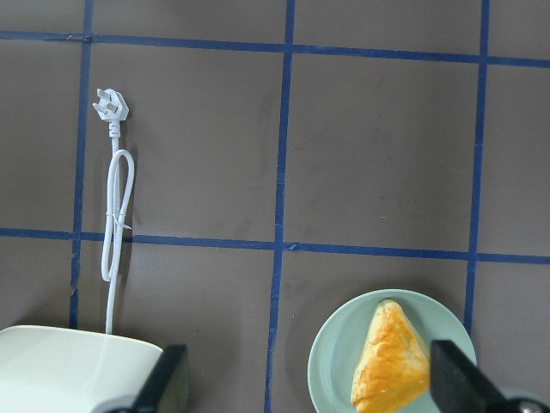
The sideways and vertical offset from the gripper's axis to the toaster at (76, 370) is 0.23 m left and 0.14 m down.
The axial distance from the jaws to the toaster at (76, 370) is 0.25 m.
